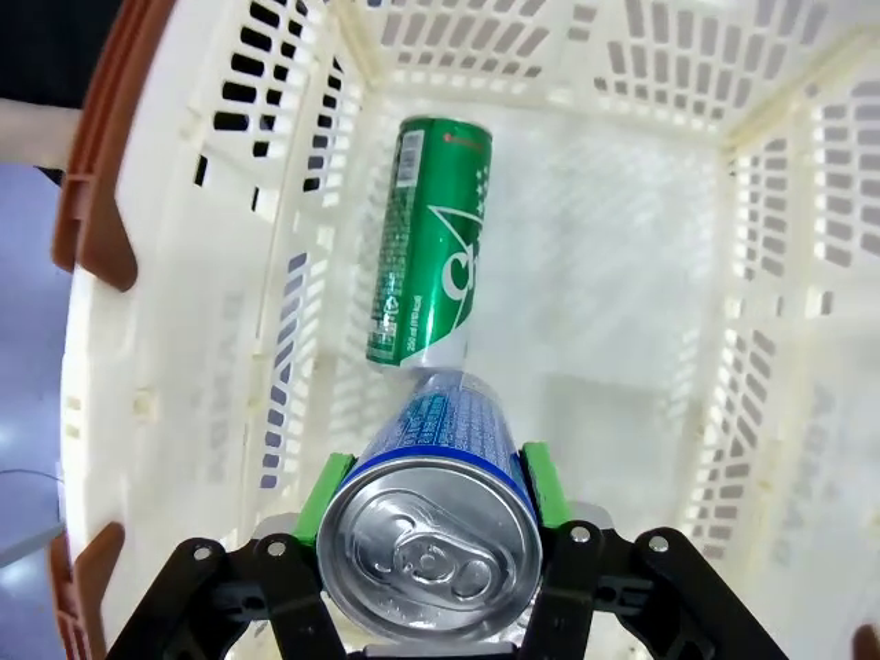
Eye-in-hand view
The green can near (429, 248) or the blue drink can near (429, 530): which one is nearer the camera?
the blue drink can
Set the gripper width for the green can near (429, 248): how wide is it? Spell it out.
fifty millimetres
Based on this photo, what's the distance between the green can near (429, 248) and the blue drink can near (429, 530)? Spell it out.
one hundred fifty-two millimetres
